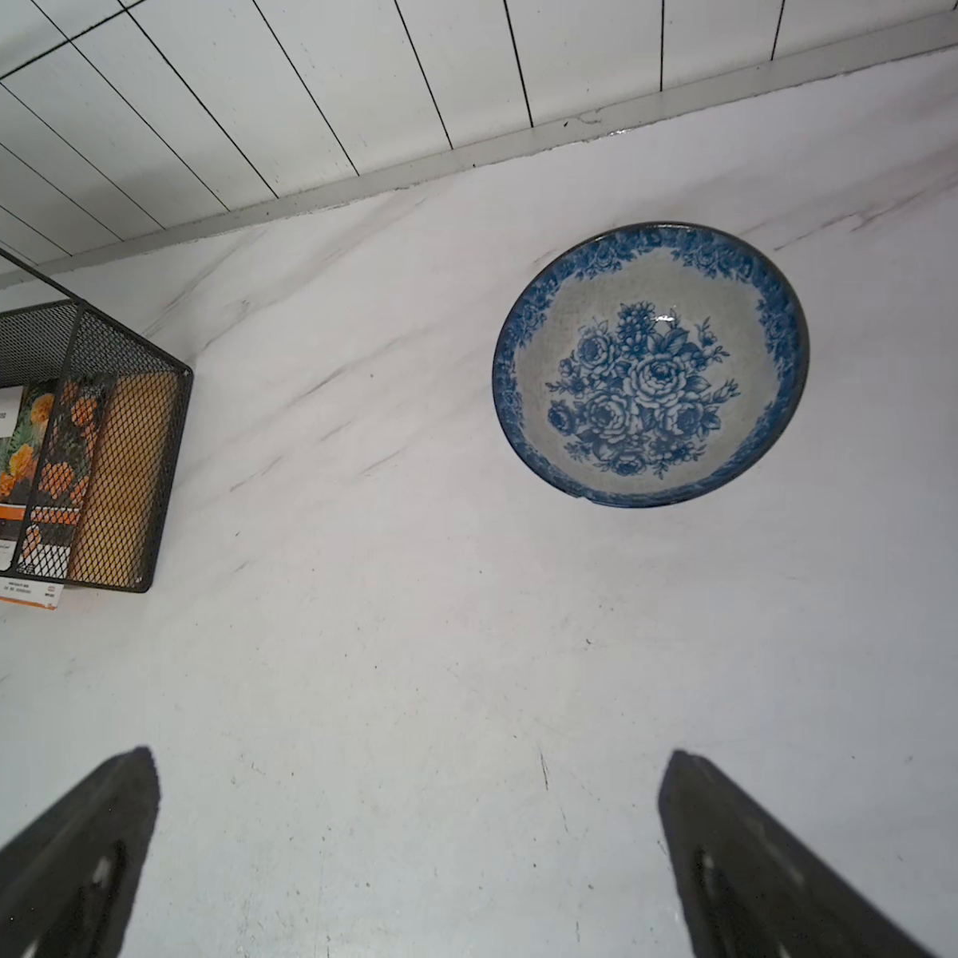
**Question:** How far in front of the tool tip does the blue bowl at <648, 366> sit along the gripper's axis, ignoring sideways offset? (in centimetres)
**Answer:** around 19.9 centimetres

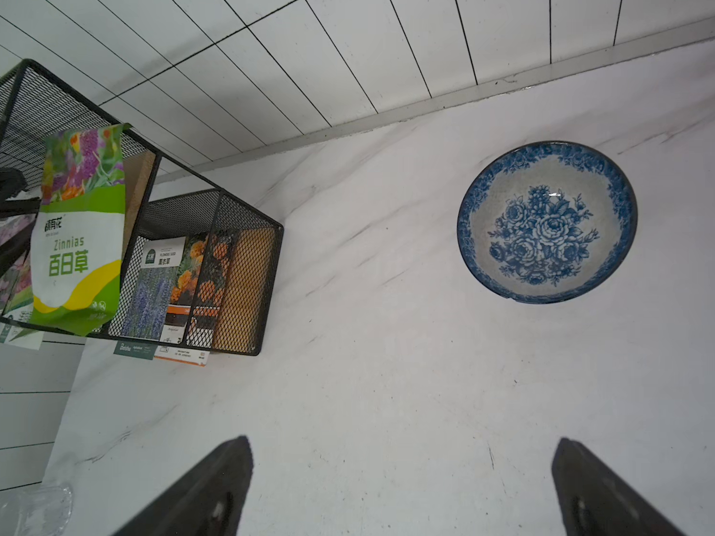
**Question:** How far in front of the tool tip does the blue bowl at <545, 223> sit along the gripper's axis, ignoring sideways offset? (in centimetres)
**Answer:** around 20.5 centimetres

